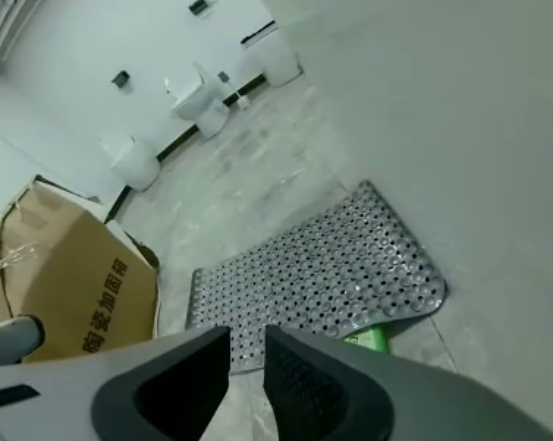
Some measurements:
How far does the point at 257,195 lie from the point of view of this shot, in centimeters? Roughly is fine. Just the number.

88

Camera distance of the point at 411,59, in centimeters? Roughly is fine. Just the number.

16

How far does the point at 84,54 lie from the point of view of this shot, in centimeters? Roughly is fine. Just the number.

153

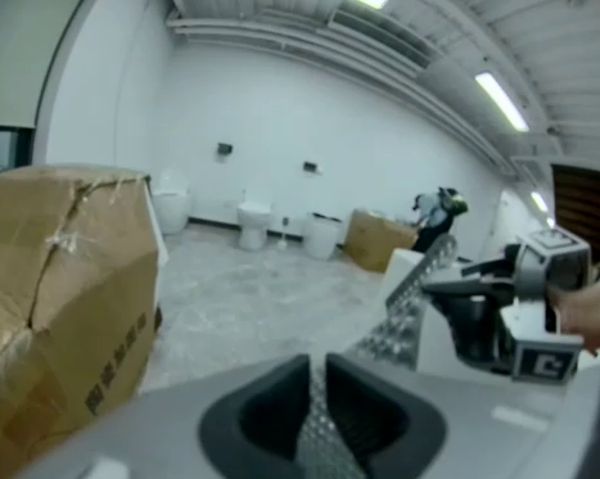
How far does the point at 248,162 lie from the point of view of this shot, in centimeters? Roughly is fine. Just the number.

247

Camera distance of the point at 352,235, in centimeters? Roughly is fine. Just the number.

273

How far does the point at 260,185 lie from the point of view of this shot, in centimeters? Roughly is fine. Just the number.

257

